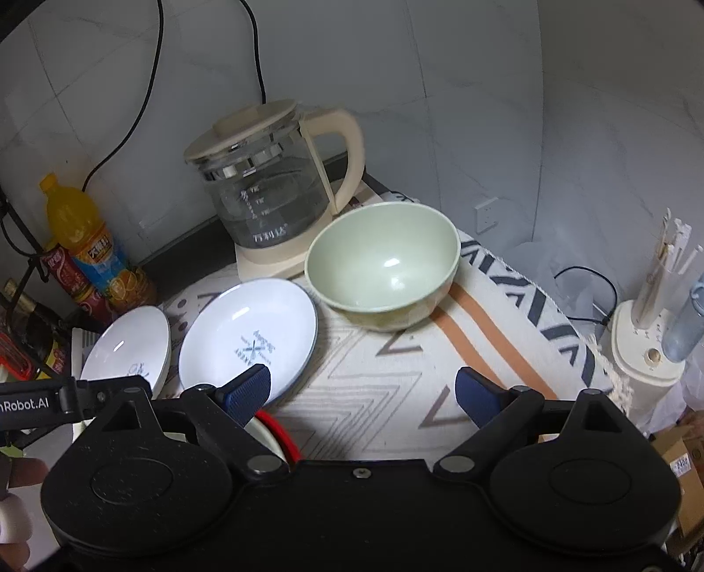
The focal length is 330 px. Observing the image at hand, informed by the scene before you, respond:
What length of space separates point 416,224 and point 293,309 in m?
0.162

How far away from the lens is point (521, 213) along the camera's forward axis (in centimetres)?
89.6

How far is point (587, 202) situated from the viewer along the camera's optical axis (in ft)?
2.322

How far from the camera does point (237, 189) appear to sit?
328mm

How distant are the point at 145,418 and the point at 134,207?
1.671 ft

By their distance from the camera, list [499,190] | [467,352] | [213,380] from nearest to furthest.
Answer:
[467,352], [213,380], [499,190]

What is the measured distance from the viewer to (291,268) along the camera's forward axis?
400 mm

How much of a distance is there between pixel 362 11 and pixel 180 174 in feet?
1.301

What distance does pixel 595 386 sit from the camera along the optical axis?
0.235 m

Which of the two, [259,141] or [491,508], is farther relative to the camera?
[259,141]

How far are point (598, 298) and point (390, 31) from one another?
87.2 cm

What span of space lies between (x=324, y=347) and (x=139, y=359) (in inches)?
11.19

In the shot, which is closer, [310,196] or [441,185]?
[310,196]

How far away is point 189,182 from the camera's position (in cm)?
45.6

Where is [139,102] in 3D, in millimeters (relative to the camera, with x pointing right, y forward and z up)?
(-321, 335, 272)

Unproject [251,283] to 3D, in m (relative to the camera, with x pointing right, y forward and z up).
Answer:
(-0.133, 0.384, 0.009)

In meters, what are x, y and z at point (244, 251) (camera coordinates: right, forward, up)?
(-0.153, 0.411, 0.052)

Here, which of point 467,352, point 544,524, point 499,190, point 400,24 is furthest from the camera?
point 499,190

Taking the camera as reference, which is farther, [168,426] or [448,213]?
[448,213]

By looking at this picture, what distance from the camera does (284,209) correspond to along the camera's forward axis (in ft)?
1.179

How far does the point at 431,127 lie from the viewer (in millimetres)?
589

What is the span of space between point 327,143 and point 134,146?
1.056ft

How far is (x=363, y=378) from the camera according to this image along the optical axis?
0.301m
